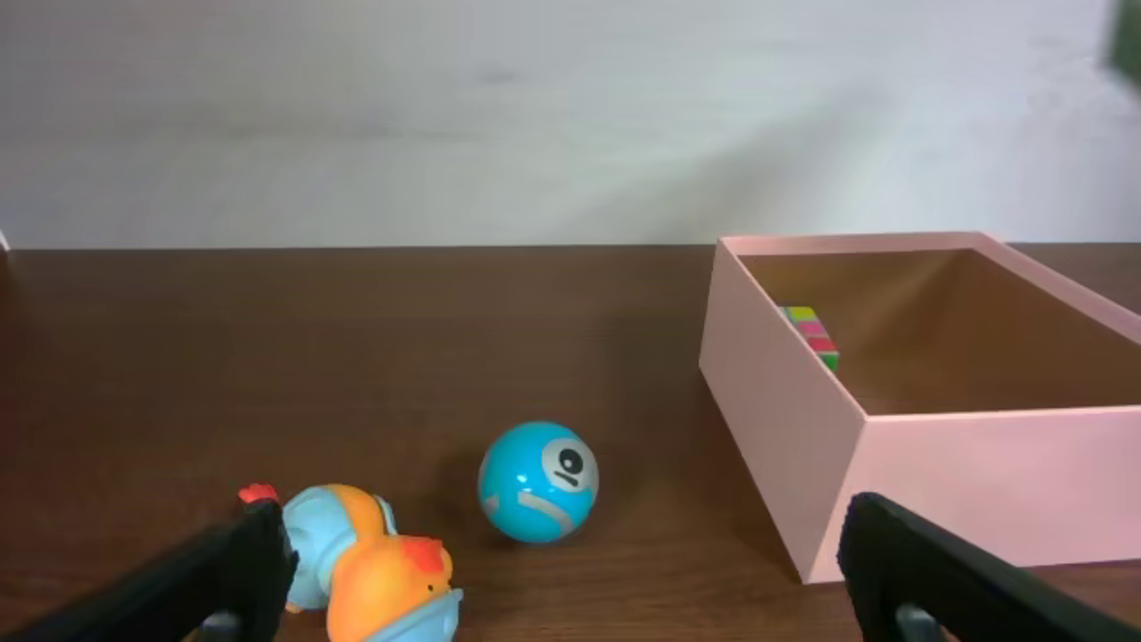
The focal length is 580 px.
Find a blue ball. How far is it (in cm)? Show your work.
Pixel: (537, 469)
Endpoints: (495, 526), (580, 441)
Size in pixels = √((580 - 495)² + (526 - 441)²) = 120 px
Actual size ≈ 5.5 cm
Distance from the camera = focal length × actual size / size in pixels = 580 × 5.5 / 120 = 26.6 cm
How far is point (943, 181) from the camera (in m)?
0.609
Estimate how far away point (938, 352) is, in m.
0.430
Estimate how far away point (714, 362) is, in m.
0.397
